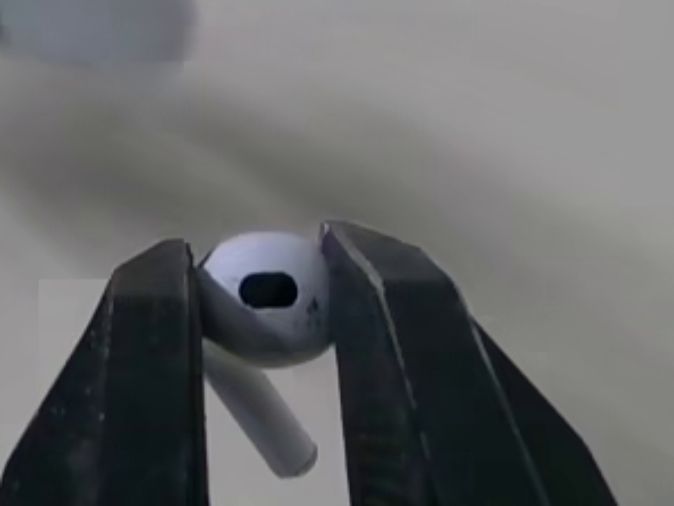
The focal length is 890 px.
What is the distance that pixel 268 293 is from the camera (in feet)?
0.315

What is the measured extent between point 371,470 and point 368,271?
18 millimetres

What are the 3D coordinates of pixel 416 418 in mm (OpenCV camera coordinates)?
(6, 12, 69)

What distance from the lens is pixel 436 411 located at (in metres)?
0.070

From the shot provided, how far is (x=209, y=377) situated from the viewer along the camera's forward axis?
0.101 meters

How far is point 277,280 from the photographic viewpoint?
0.096 metres

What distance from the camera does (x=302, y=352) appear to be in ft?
0.315

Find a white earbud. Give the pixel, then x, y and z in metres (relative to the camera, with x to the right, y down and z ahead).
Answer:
(268, 298), at (-0.007, 0.005, 0.096)

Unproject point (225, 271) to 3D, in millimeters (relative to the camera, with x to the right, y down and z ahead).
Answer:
(-12, 2, 95)

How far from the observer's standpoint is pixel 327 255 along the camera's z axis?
0.097 meters

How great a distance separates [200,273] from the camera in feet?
0.314

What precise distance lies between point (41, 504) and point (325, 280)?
0.137 feet

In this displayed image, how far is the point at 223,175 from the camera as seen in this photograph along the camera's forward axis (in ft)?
0.989
